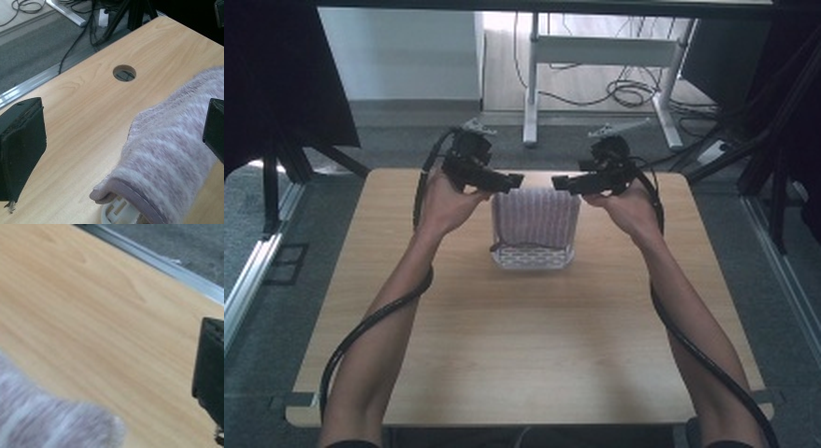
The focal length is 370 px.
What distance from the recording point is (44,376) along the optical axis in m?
0.338

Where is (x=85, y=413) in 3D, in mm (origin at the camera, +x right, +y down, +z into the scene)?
(-10, 26, 129)

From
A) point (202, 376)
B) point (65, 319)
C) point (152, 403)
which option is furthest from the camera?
point (65, 319)

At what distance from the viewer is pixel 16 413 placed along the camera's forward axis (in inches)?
4.49

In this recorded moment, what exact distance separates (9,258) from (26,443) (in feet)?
1.152

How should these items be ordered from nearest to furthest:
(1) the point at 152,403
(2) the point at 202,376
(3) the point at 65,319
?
(2) the point at 202,376 < (1) the point at 152,403 < (3) the point at 65,319

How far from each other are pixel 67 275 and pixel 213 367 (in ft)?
1.102

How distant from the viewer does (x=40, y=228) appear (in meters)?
0.458

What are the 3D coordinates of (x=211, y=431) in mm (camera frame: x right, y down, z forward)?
(77, 77, 324)

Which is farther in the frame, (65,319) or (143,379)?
(65,319)

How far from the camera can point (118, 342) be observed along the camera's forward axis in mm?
367

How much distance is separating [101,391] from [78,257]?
0.174 metres

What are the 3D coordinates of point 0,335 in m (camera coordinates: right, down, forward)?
(-0.112, -0.001, 0.360)

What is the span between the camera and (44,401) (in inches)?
4.81

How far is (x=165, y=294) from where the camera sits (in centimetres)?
40.7

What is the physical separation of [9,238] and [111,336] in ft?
0.628

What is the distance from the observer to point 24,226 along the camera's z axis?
459mm

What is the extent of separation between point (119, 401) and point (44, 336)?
9.6 cm

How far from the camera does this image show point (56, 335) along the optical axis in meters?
0.366

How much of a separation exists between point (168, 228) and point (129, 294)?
1.114m

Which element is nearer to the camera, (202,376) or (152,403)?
(202,376)

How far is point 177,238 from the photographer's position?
1409 mm
